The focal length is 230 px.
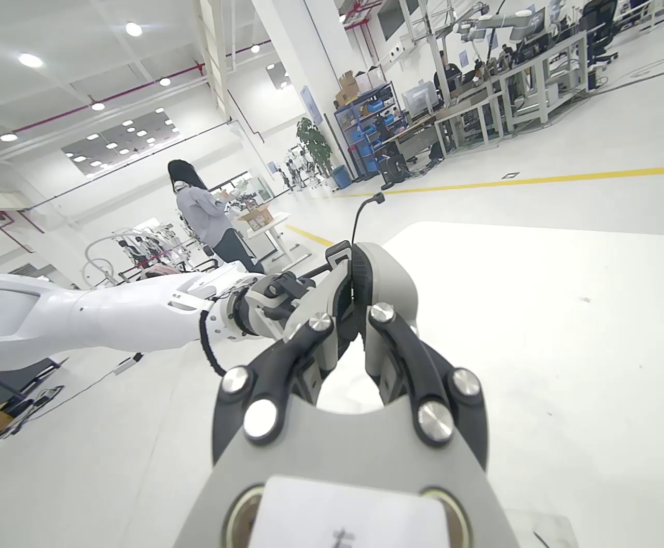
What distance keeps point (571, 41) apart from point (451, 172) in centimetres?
197.1

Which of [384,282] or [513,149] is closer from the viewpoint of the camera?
[384,282]

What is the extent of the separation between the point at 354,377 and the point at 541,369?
269mm

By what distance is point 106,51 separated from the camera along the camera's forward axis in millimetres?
3862

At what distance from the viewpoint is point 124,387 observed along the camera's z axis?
2.323 meters

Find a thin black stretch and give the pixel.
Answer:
(316, 270)

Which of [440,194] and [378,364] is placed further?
[440,194]

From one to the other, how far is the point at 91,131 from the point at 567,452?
774.9 cm

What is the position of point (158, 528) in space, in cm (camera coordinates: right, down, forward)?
(-86.3, 121.6, 102.1)

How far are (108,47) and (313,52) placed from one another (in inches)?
134.65

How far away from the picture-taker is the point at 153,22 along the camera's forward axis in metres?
3.937

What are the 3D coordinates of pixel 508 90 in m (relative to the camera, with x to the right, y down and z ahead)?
(2.165, -2.294, 3.208)

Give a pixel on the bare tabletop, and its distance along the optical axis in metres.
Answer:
(518, 290), 0.403 metres

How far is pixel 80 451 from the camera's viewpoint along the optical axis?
1757 mm

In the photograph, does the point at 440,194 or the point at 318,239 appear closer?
the point at 440,194

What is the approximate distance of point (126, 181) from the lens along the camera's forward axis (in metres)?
5.079

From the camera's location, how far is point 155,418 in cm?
170.0

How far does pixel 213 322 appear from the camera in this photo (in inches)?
10.13

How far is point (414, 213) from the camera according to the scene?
2697 mm
